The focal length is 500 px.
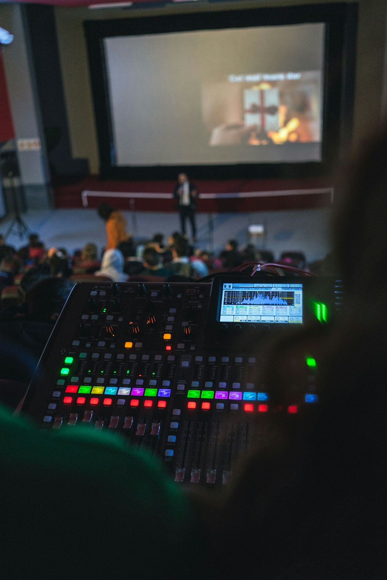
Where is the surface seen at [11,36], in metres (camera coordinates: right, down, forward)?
(-3.60, -5.02, 9.77)

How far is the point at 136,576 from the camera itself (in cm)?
52

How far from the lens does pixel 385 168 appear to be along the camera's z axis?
54 centimetres

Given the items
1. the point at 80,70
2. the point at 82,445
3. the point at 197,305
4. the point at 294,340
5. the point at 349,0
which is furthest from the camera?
the point at 80,70

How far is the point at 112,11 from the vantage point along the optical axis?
1082 centimetres

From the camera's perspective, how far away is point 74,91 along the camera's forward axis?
39.0 feet

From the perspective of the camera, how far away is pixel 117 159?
12227mm

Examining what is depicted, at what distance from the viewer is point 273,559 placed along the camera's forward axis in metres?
0.75

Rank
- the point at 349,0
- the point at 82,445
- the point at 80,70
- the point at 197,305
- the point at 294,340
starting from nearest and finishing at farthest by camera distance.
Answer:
the point at 82,445 < the point at 294,340 < the point at 197,305 < the point at 349,0 < the point at 80,70

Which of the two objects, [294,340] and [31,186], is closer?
[294,340]

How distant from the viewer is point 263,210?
33.5ft

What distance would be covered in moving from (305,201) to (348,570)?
988 centimetres

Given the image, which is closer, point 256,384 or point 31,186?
point 256,384

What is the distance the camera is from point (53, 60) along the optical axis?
11102mm

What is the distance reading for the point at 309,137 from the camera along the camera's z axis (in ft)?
36.3

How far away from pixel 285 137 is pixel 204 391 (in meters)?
10.9

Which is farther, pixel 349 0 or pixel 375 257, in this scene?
pixel 349 0

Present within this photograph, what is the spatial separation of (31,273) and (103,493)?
280 cm

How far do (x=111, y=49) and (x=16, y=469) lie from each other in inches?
486

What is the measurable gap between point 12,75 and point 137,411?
10853mm

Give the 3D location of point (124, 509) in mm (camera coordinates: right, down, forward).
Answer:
(-70, 225, 508)

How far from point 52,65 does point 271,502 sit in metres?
12.1

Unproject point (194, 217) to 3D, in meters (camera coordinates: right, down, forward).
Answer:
(0.01, -1.28, 8.73)
